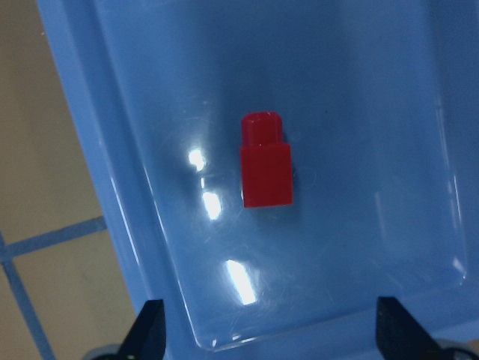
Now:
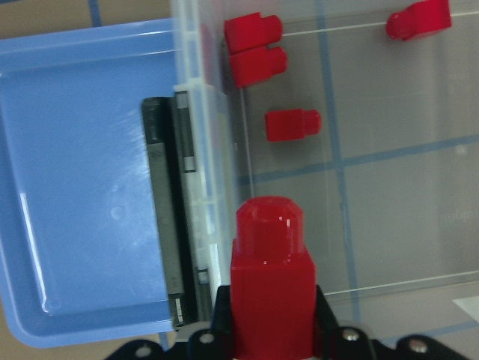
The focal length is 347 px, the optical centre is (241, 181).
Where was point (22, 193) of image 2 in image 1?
[148, 164]
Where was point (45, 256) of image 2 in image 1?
[192, 261]
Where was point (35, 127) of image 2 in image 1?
[161, 47]
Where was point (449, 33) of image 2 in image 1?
out of view
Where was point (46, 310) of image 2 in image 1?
[201, 344]
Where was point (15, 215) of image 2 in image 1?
[143, 201]
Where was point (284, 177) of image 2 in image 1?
out of view
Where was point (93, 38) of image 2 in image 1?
out of view
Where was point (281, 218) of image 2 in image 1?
moved
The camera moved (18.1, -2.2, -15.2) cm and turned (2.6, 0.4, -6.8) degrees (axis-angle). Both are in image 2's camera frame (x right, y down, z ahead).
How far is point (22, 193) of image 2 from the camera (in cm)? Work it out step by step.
Same point in image 1: (148, 164)
Lens distortion: small
Corrected for the turn = (148, 164) rotated by (-2.6, -0.4, 6.8) degrees = (147, 169)
Shift in x = 147 - 22 = 125 px
Pixels from centre = 147 - 241 = -94 px
Depth = (focal length * move right - pixels from centre * move ahead) / shift = (347 * 18.1 - (-94) * (-15.2)) / 125 = (6280.7 - 1428.8) / 125 = 4851.9 / 125 = 38.8 cm
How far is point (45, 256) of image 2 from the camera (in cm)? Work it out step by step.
Same point in image 1: (192, 261)
Lens distortion: small
Corrected for the turn = (192, 261) rotated by (-2.6, -0.4, 6.8) degrees = (179, 271)
Shift in x = 179 - 45 = 134 px
Pixels from centre = 179 - 241 = -62 px
Depth = (focal length * move right - pixels from centre * move ahead) / shift = (347 * 18.1 - (-62) * (-15.2)) / 134 = (6280.7 - 942.4) / 134 = 5338.3 / 134 = 39.8 cm
